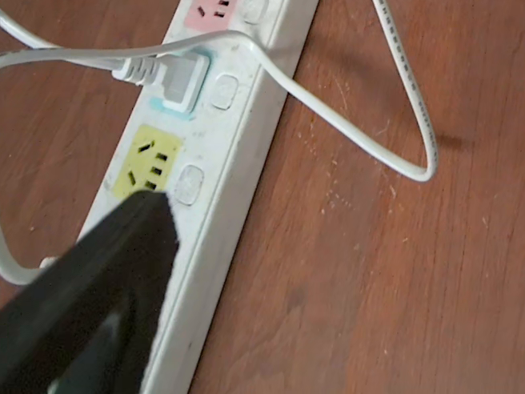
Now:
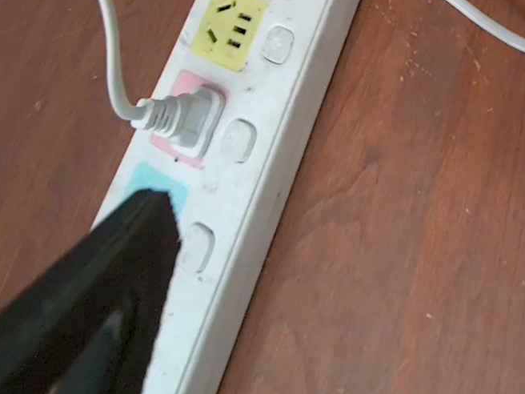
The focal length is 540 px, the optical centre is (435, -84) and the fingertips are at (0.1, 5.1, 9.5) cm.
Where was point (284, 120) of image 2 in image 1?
[191, 265]
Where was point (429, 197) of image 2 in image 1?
[349, 340]
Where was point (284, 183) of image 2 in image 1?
[196, 333]
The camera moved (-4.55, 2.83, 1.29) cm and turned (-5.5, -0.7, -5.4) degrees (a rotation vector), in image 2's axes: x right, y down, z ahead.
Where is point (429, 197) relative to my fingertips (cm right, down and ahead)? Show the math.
Same point in image 1: (349, 340)
Lens distortion: small
Without the rotation = (349, 340) rotated by (5.5, 0.7, 5.4) degrees = (327, 252)
Shift in x = 327 - 429 = -102 px
Pixels from centre = 327 - 435 = -108 px
Depth = (focal length × move right - pixels from centre × move ahead) / shift = (540 × (-4.55) - (-108) × 1.29) / (-102) = (-2457 - (-139.32)) / (-102) = -2317.68 / (-102) = 22.7 cm
Right of the camera ≈ -0.2 cm
Down from the camera ≈ 11.0 cm
Offset = (right, down, depth) - fingertips = (-0.2, 11.0, 22.7) - (0.1, 5.1, 9.5) = (-0.3, 5.9, 13.2) cm
Is that point where the fingertips would close? no
